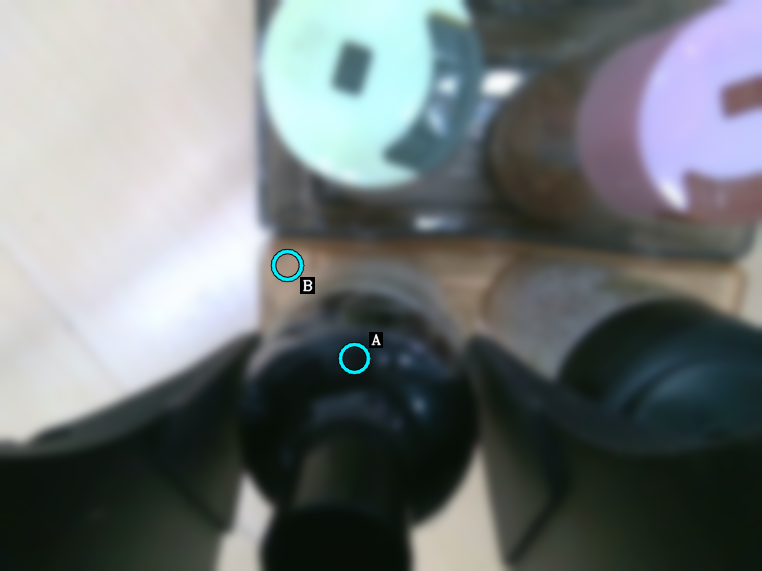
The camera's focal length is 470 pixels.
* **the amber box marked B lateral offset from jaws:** left by 26 millimeters
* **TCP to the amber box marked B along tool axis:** 23 millimeters
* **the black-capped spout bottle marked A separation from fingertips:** 42 millimeters
